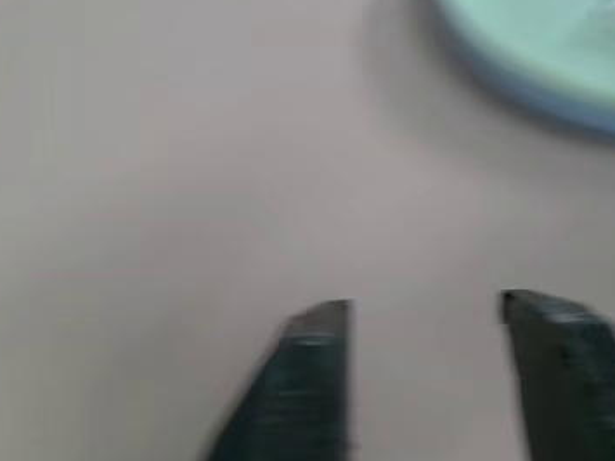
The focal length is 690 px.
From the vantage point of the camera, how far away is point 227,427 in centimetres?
7.2

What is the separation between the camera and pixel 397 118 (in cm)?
30.1

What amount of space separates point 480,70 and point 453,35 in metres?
0.02

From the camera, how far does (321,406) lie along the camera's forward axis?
0.230 feet

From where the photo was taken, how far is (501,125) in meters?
0.29

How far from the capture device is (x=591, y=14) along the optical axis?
0.31 m

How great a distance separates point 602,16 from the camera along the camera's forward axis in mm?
309

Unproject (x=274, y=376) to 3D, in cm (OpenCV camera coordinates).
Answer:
(-0.3, 1.6, 7.5)

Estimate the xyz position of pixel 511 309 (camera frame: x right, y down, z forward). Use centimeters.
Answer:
(2.8, 1.1, 9.3)

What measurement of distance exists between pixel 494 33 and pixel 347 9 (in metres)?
0.08

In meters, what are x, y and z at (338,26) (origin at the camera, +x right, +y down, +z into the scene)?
(0.016, -0.100, 0.337)

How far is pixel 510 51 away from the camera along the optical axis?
27.4 cm

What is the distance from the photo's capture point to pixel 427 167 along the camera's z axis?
285mm

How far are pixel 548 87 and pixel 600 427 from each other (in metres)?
0.23

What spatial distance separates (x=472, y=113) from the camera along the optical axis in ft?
0.97
